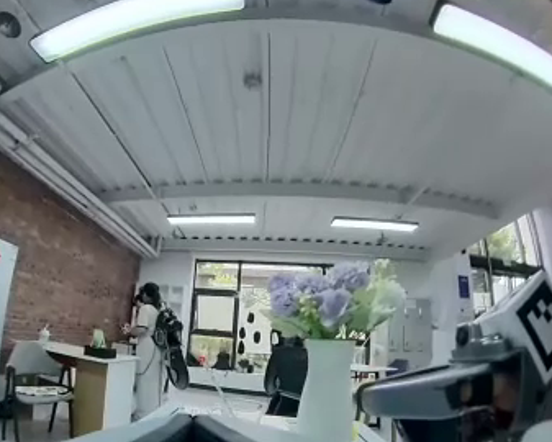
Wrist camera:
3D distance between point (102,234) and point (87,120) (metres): 1.94
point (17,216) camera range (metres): 1.67
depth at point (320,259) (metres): 4.81
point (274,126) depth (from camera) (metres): 2.47
